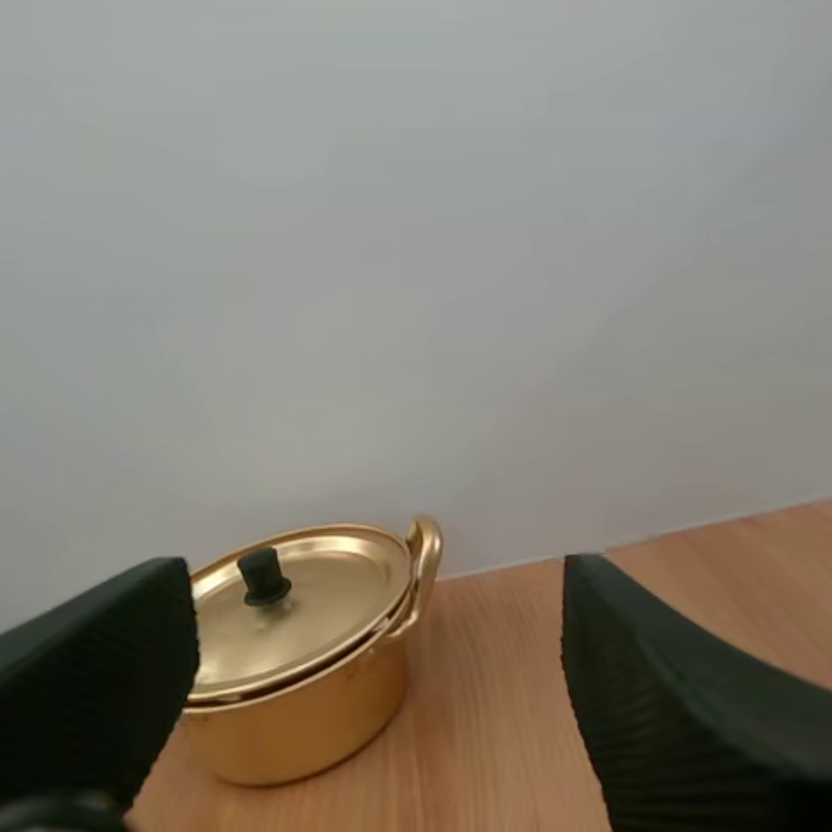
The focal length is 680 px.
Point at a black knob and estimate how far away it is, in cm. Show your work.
Pixel: (259, 567)
Endpoints: (257, 550), (270, 602)
Span in pixels = √((270 - 257)² + (602 - 550)²) = 54 px
Real span ≈ 3.0 cm
Depth = focal length × real span / span in pixels = 680 × 3.0 / 54 = 37.8 cm
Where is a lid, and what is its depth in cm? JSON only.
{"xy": [297, 597], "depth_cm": 38.4}
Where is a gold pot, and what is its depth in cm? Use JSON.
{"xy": [302, 680], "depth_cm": 32.1}
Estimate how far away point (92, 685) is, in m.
0.09
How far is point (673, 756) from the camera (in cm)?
7.2
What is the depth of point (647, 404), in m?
0.48
